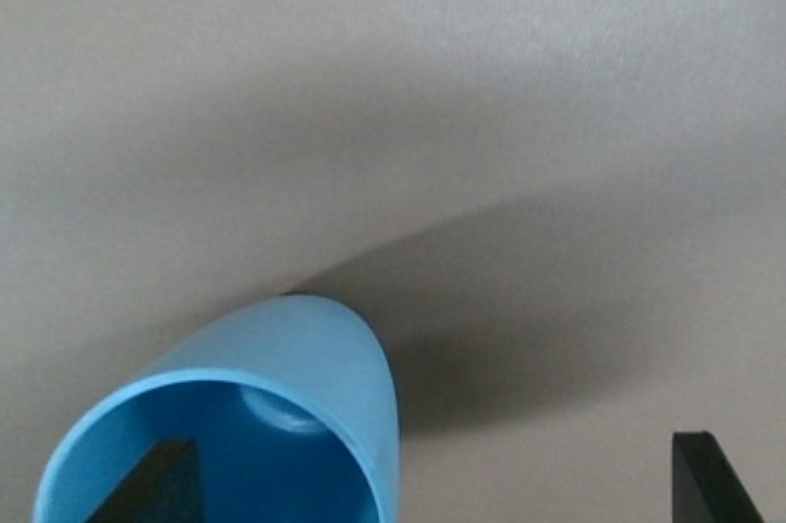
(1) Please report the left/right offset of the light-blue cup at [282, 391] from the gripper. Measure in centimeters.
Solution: 3.5 cm left
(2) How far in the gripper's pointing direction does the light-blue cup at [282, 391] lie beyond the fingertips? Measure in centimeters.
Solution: roughly 1.1 cm
